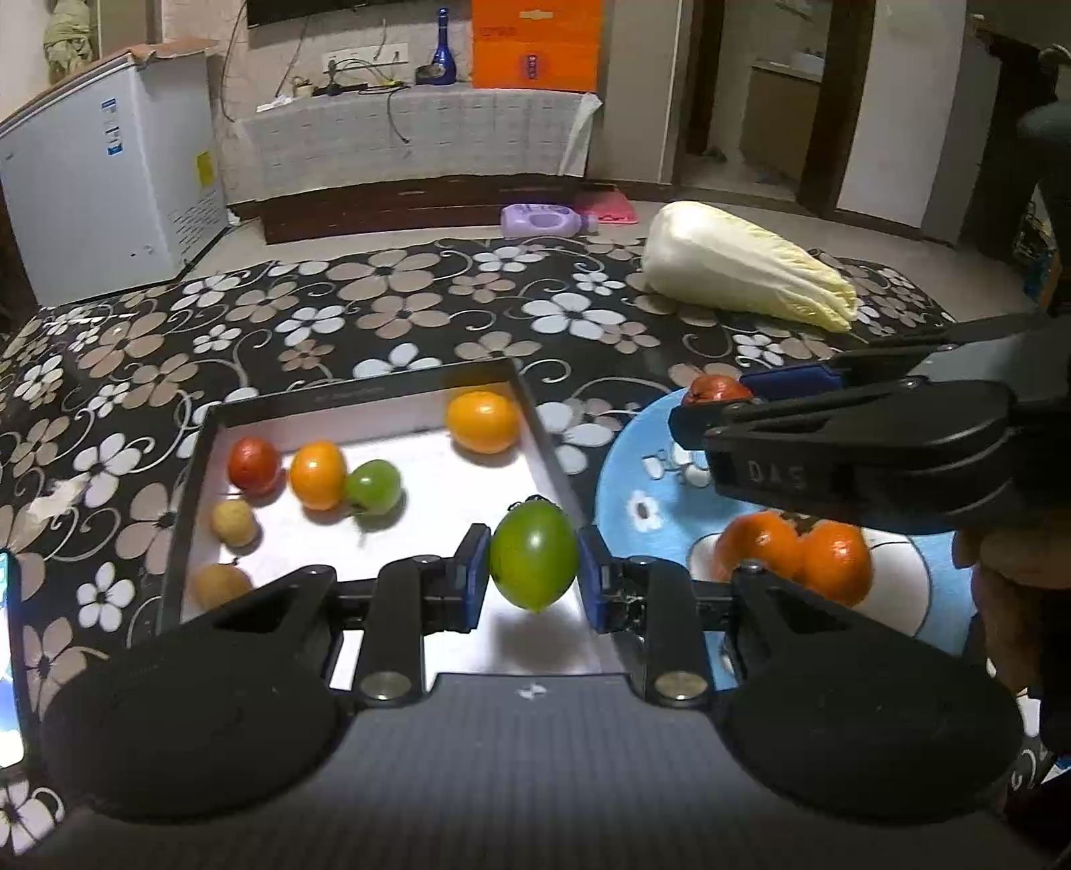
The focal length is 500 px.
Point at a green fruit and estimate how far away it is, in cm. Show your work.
Position in the image: (533, 545)
Edge pixels: (510, 602), (558, 507)
Apparent span = sqrt((558 - 510)**2 + (602 - 507)**2) = 106 px
Real span ~ 3.3 cm
Distance = focal length * real span / apparent span = 500 * 3.3 / 106 = 15.6 cm
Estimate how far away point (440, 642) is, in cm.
19.2
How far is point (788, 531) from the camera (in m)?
0.20
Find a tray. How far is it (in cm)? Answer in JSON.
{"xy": [392, 418], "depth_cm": 27.2}
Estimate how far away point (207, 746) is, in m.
0.04
